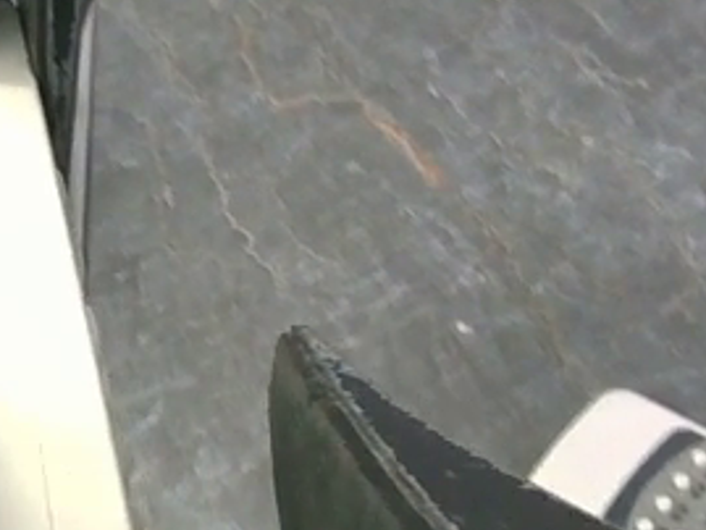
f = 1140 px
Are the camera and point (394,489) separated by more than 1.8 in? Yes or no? Yes.
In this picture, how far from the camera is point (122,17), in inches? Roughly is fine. 26 in.
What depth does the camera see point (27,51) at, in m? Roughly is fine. 0.19 m.
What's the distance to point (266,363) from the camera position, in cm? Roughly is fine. 47 cm.
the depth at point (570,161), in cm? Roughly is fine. 50 cm.
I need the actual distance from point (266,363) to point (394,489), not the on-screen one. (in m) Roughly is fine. 0.38 m.
